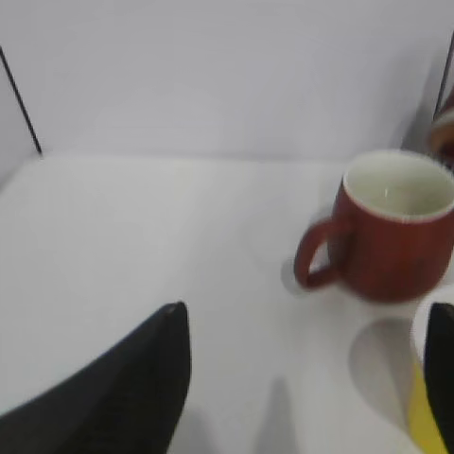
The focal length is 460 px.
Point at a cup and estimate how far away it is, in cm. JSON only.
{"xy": [388, 234], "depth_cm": 29.0}
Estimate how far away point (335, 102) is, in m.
0.44
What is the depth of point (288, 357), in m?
0.30
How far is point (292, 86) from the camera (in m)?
0.43
